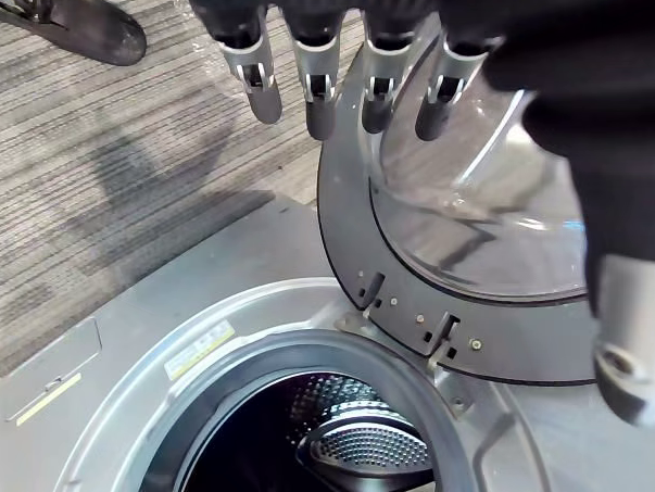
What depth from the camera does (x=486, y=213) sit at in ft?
0.846

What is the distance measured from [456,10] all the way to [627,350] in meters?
0.073

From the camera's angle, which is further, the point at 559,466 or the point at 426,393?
the point at 426,393

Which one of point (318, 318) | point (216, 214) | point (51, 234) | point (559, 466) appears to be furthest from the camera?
point (216, 214)

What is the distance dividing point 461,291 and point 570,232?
0.277 ft

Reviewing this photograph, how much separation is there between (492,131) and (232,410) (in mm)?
371

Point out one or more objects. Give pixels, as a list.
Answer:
- drum [351,443]

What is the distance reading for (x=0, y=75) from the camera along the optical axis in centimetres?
41.0

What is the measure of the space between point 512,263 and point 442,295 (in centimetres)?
5.8

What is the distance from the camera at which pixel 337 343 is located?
0.343m

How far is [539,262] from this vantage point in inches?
9.00

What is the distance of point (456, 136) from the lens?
0.262 metres

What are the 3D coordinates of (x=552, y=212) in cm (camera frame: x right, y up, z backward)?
(16.0, 2.4, -22.8)

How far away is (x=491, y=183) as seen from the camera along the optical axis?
0.828 feet

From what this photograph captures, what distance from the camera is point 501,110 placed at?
23.8 cm

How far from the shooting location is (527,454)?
0.216 meters

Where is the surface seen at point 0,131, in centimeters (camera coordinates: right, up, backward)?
(-41.3, 14.4, -42.7)

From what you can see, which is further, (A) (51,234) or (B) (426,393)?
(A) (51,234)
